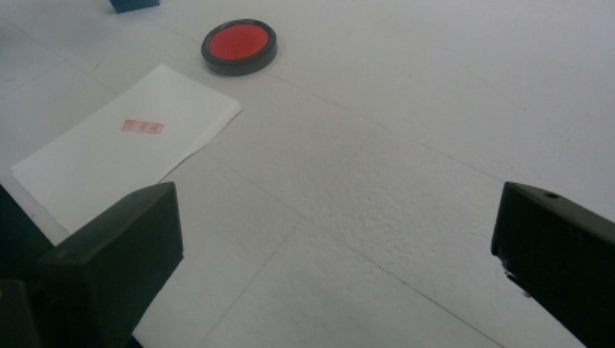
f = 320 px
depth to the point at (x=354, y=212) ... 0.20m
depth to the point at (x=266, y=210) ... 0.20m
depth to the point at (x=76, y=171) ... 0.23m
